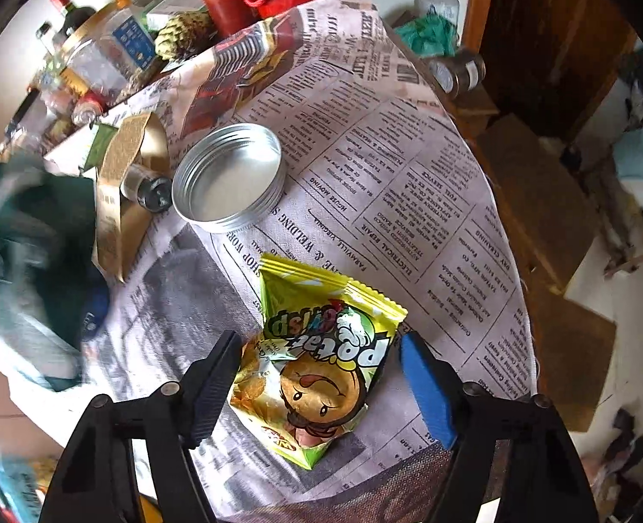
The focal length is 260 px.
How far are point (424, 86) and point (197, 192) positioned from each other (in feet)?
0.594

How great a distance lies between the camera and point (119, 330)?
147 millimetres

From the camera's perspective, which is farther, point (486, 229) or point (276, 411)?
point (486, 229)

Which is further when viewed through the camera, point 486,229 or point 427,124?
point 427,124

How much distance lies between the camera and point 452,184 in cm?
13.1

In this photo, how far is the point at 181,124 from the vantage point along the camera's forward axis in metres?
0.188

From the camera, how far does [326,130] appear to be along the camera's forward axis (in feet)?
0.513

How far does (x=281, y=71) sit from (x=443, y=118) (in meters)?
0.141

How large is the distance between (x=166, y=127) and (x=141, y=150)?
8.1cm

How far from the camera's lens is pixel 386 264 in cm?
12.8

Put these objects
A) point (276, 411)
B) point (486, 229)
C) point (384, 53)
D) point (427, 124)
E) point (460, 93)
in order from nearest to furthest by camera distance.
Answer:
point (276, 411)
point (486, 229)
point (427, 124)
point (384, 53)
point (460, 93)

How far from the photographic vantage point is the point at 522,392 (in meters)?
0.096

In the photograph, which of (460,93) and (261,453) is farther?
(460,93)

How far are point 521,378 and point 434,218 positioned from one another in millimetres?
99

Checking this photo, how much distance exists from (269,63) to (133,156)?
15.3 cm

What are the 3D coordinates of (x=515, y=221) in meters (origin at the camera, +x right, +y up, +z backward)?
(0.351, 0.076, -0.379)

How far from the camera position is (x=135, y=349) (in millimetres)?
141

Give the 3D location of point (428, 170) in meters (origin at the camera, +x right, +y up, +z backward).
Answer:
(0.061, 0.052, -0.136)

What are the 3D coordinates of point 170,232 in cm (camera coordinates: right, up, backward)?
(-10.2, 2.0, -15.7)

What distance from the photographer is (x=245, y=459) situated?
0.368 ft

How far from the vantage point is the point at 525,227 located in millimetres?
373

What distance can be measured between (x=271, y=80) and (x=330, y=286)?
0.620ft

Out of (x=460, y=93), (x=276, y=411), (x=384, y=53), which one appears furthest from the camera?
(x=460, y=93)
